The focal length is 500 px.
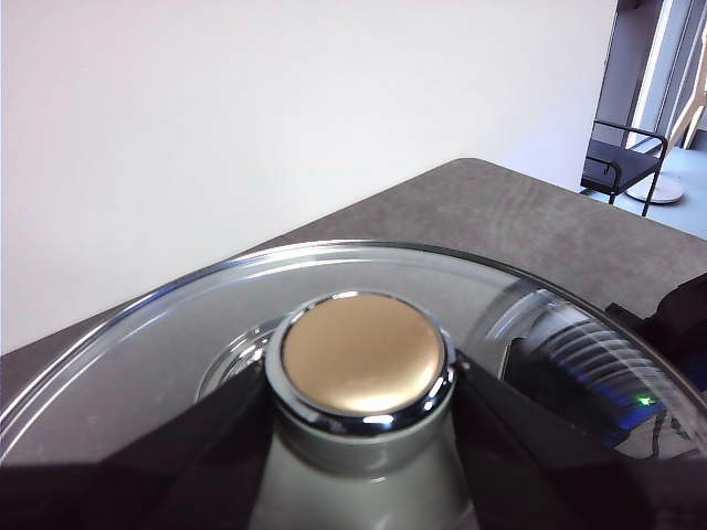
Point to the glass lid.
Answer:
(167,353)

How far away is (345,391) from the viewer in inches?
3.90

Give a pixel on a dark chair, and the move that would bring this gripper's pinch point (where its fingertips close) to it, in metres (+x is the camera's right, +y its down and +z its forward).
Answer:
(624, 166), offset (1.034, -0.418, 1.850)

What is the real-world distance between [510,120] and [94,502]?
1407 millimetres

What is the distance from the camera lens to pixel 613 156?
6.702 feet

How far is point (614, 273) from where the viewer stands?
0.832 m

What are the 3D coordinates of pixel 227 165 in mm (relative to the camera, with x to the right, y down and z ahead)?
(-226, -169, 843)

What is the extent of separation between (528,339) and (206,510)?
12.7 cm

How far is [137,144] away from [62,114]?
10.2cm

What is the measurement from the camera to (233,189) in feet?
2.861

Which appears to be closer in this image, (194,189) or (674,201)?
(194,189)

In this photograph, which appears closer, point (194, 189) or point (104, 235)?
point (104, 235)

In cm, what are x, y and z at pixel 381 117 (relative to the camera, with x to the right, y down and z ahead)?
(4.1, -30.2, 102.5)

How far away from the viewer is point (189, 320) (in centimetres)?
18.6

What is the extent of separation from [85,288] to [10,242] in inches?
5.01

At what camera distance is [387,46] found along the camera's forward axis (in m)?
0.958

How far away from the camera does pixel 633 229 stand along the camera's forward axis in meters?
0.940

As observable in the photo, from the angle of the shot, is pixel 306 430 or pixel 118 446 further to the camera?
pixel 118 446

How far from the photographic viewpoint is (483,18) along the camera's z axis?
1100mm
